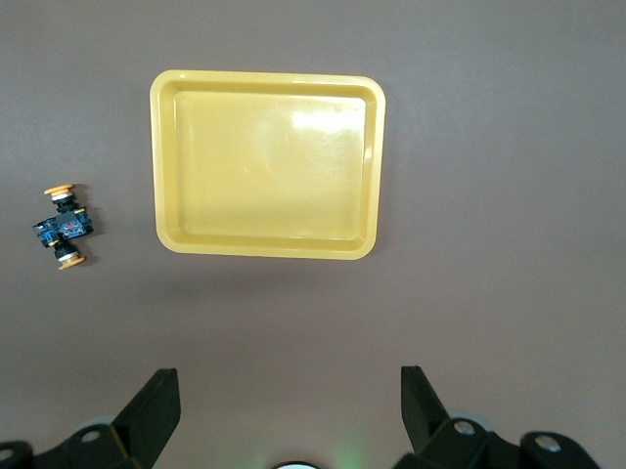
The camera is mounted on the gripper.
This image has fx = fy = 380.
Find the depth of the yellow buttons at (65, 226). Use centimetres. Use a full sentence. The yellow buttons at (65, 226) has a depth from the camera of 57.3 cm.
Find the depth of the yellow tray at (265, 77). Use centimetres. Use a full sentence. The yellow tray at (265, 77) has a depth from the camera of 52.4 cm.
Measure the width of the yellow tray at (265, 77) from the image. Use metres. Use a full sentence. The yellow tray at (265, 77) is approximately 0.331 m in width.
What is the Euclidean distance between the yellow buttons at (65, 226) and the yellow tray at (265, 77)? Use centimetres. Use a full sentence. Taking depth into account, the yellow buttons at (65, 226) and the yellow tray at (265, 77) are 37.8 cm apart.
